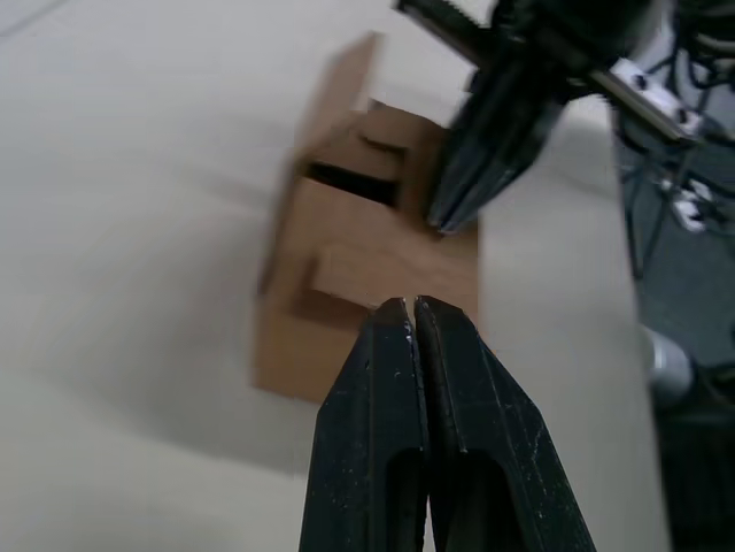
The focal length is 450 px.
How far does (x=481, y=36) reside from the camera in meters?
0.17

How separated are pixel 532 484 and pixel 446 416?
13mm

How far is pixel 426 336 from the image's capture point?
0.08 m

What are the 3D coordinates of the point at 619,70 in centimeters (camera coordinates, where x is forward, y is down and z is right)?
(14.5, -6.6, 8.2)

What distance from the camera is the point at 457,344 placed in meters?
0.07

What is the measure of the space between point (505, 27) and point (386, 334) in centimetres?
14.0

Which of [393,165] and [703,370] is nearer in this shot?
[393,165]

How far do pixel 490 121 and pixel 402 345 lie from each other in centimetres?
10.6

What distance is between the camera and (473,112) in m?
0.15

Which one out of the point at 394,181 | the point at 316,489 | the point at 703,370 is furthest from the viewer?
the point at 703,370

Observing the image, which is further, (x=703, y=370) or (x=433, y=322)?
(x=703, y=370)

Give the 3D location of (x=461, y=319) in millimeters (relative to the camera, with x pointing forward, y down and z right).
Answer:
(77, 8, 16)

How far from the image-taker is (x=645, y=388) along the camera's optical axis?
234 mm

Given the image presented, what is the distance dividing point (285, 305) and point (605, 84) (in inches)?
4.95

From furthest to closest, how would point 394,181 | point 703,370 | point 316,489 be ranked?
point 703,370
point 394,181
point 316,489

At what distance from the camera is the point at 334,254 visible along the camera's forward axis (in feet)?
0.42

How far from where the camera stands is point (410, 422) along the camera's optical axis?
60 millimetres

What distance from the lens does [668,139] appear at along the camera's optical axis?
0.501 ft

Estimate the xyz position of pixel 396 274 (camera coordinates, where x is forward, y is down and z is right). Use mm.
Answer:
(133, 0, 8)

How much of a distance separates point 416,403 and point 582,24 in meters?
0.14

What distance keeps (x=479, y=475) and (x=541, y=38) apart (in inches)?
5.94

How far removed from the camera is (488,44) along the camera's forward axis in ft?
0.54

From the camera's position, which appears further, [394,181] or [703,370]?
[703,370]
